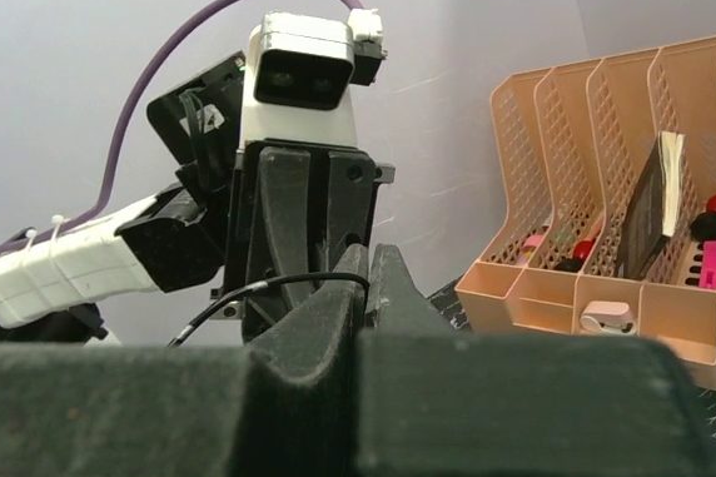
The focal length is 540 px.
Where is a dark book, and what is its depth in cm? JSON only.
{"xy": [647, 229], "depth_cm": 62.2}
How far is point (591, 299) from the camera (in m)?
0.684
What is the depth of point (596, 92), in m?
0.760
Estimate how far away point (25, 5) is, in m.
0.622
